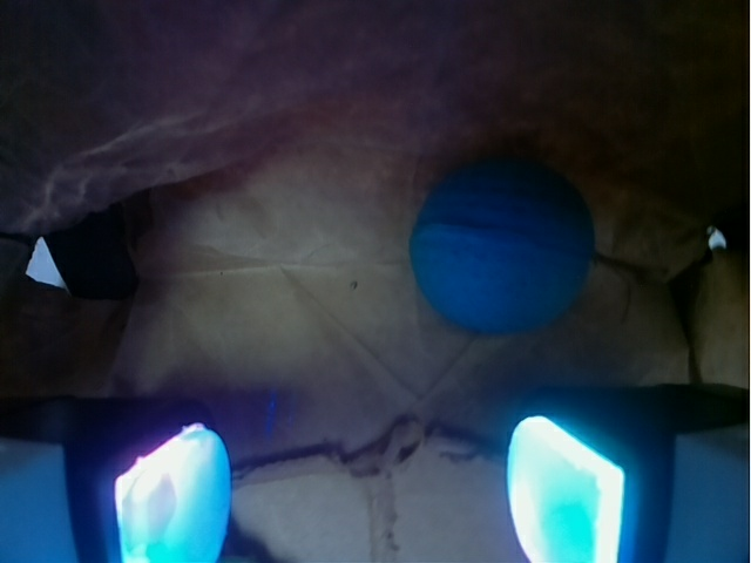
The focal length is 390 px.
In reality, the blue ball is 38 millimetres wide.
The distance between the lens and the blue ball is 78 millimetres.
